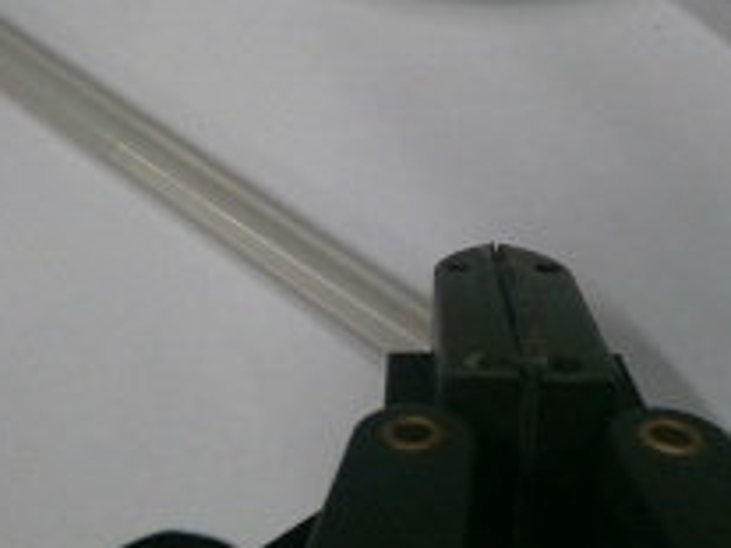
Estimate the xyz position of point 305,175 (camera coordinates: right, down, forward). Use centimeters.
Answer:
(-1.0, -1.7, 13.3)

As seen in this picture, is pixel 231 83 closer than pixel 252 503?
No

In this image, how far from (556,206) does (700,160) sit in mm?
25

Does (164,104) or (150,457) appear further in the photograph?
(164,104)

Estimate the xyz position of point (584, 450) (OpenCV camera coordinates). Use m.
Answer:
(0.021, 0.017, 0.073)

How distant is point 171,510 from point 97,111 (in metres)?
0.073

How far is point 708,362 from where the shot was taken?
111 mm

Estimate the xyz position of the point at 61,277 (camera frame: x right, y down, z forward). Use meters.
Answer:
(-0.051, 0.000, 0.133)

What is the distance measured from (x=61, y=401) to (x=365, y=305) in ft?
0.166

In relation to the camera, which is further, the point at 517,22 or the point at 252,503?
the point at 517,22

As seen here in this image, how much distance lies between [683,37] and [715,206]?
0.033m

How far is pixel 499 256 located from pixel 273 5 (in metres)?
0.078

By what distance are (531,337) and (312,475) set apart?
0.050 meters

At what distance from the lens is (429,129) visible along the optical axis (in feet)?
0.433

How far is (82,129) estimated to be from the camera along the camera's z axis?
5.61 inches

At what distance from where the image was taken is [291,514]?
4.47 inches

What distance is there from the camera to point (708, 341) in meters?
0.112

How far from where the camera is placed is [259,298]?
127mm

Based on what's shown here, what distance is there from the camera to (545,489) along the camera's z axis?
0.243ft

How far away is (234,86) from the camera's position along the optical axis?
14.1cm

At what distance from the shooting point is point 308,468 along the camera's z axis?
0.380 ft
